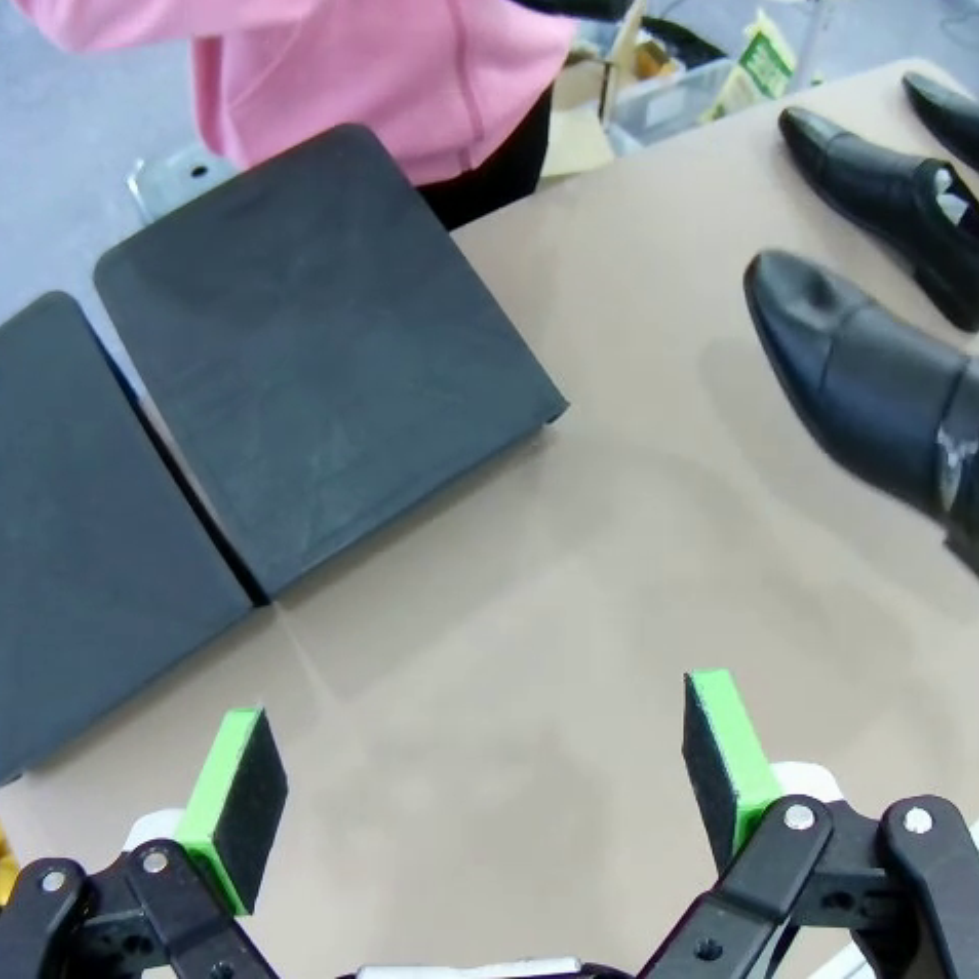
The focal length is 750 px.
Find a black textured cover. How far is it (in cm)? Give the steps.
Position in the image: (331, 364)
Endpoints: (173, 435), (460, 254)
Size in the image = sqrt((460 - 173)**2 + (435 - 254)**2) = 339 px
Real size ~ 21.3 cm
Depth = focal length * real size / size in the image = 750 * 21.3 / 339 = 47.1 cm
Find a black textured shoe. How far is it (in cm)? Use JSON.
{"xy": [924, 419], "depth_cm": 35.4}
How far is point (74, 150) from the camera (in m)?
1.96
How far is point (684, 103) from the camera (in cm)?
174.0
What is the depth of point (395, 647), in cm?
46.4
